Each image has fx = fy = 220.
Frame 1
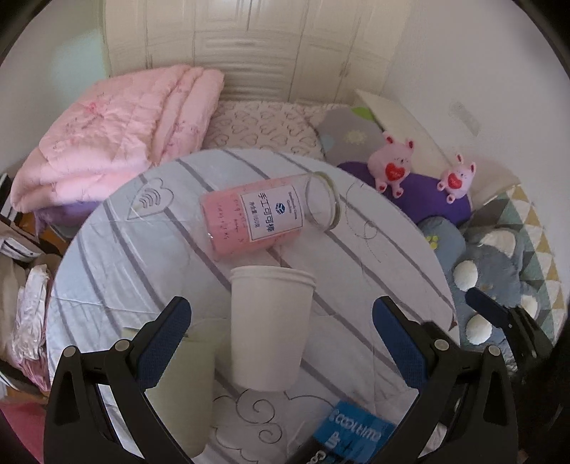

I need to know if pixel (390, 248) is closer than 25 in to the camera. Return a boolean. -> True
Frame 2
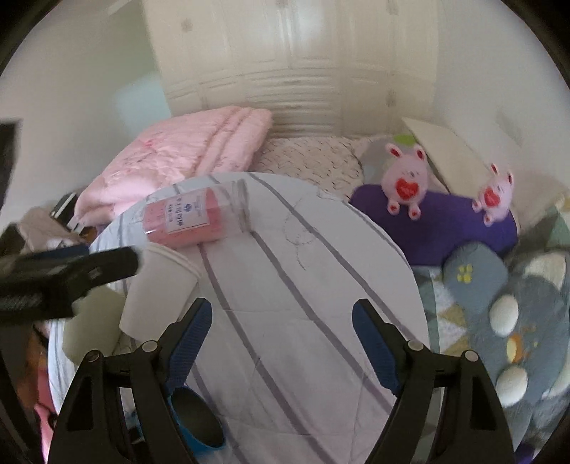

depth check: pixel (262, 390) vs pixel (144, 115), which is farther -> That's pixel (144, 115).
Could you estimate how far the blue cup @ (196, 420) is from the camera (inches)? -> Somewhere near 5.0 in.
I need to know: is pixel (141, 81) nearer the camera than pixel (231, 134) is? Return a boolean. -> False
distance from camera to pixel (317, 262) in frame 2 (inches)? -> Approximately 9.1 in.
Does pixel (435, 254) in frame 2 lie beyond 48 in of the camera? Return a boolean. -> False
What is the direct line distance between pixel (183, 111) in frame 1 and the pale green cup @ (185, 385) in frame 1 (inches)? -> 36.4 in
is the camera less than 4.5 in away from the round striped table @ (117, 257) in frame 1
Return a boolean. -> False
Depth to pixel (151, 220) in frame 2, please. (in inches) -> Maybe 8.9 in.
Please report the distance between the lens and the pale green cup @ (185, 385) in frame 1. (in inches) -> 4.2 in or so.
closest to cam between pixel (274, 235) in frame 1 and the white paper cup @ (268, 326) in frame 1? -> The white paper cup @ (268, 326) in frame 1 sits closer.
